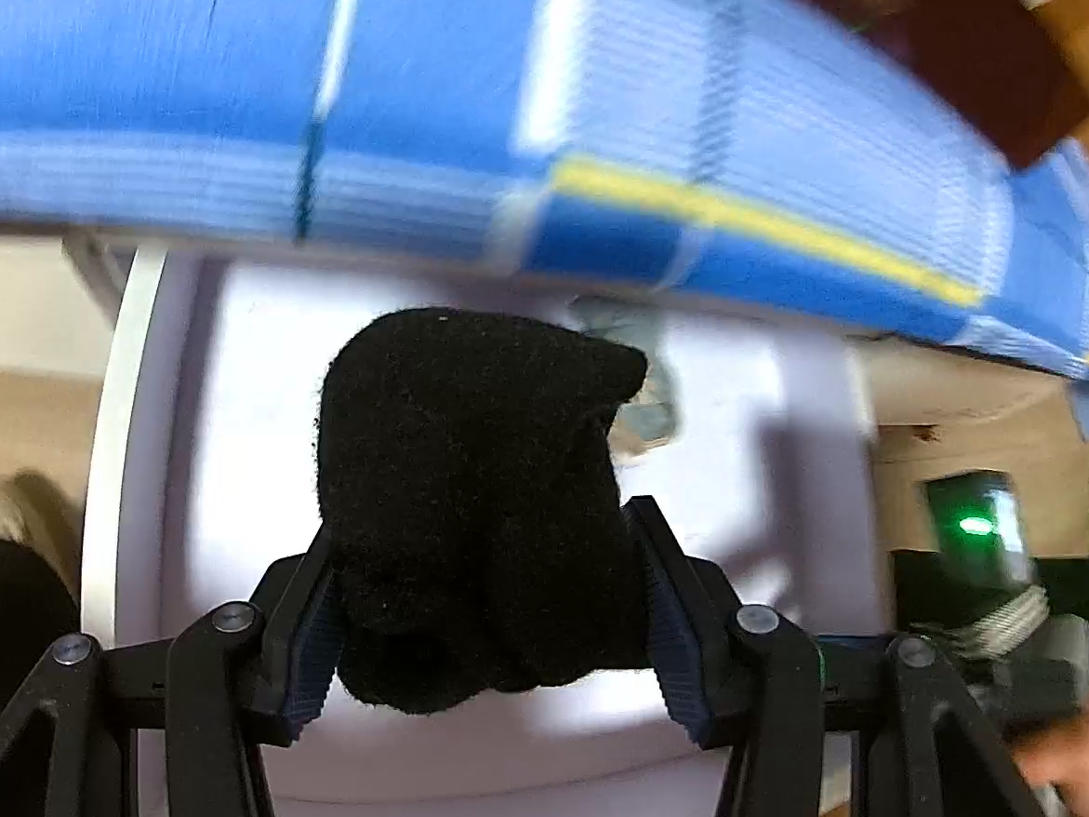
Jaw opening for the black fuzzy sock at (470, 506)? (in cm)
5.0

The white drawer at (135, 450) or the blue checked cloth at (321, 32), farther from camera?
white drawer

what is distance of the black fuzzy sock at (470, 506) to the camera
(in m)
0.085

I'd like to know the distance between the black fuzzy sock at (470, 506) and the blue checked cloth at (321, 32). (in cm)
9.3

